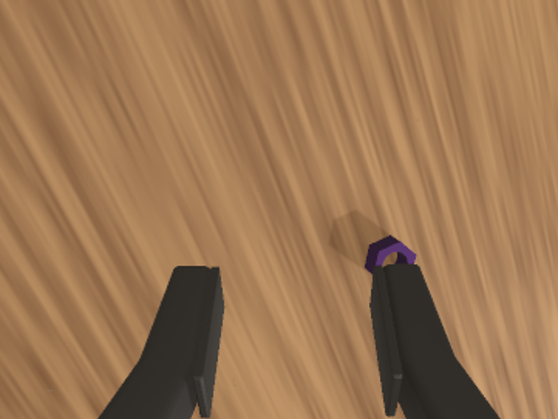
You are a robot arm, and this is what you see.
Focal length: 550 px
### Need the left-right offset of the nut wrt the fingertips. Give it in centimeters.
3.9 right

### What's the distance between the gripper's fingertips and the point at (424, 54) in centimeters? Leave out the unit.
16.4

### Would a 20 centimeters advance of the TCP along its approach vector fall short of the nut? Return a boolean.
false

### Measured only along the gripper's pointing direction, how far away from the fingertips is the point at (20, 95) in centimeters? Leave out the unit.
10.5

